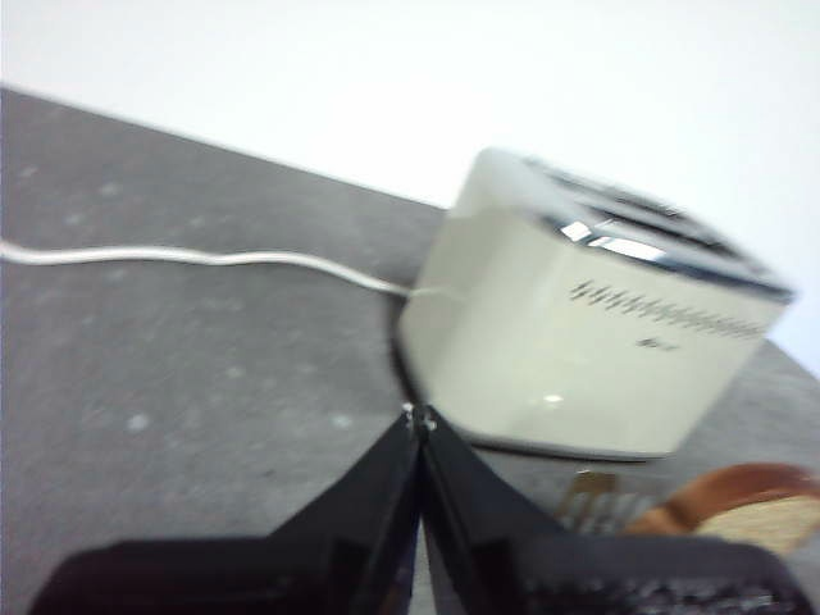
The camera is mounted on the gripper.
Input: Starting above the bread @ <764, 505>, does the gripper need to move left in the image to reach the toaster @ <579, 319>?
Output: Yes
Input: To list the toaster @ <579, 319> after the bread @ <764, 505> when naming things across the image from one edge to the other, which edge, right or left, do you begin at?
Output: Right
